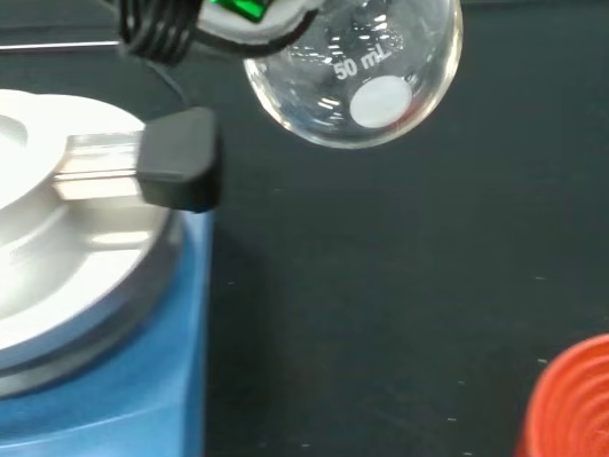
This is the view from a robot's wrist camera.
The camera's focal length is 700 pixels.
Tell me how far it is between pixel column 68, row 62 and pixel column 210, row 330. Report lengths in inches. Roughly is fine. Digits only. 10
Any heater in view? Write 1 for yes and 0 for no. 1
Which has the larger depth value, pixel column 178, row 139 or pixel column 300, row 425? pixel column 300, row 425
